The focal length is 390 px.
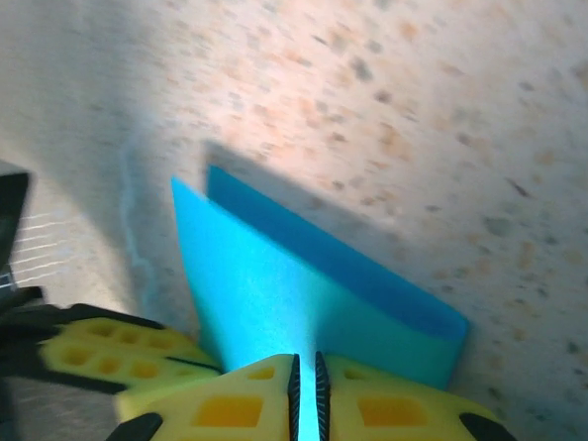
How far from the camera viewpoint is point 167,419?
2.38 inches

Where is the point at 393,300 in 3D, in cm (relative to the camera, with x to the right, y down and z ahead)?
(2.1, 1.7, 8.2)

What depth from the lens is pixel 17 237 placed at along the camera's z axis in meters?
0.145

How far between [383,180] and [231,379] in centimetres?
5.0

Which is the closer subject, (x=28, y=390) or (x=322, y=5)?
(x=322, y=5)

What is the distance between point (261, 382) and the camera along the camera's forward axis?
7.3cm

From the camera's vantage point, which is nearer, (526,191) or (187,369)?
(526,191)

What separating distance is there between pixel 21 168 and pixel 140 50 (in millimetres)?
60

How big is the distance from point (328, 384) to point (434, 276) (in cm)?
3.0

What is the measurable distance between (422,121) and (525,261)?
0.100ft

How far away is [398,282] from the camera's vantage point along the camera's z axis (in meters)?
0.082

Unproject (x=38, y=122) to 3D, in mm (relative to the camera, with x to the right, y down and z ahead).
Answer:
(-185, -71, 283)

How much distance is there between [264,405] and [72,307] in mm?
131

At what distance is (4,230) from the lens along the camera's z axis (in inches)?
5.40

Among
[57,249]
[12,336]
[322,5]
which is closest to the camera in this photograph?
[322,5]

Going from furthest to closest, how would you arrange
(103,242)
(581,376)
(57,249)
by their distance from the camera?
(57,249) → (103,242) → (581,376)

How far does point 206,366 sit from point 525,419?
112 millimetres

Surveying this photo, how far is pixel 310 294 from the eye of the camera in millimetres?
98

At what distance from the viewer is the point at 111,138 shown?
0.610 ft

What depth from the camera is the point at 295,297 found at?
0.339 feet

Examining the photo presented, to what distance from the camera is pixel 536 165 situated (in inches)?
2.34

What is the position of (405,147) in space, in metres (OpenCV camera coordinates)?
(0.022, -0.014, 0.075)

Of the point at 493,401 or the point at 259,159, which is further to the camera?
the point at 259,159
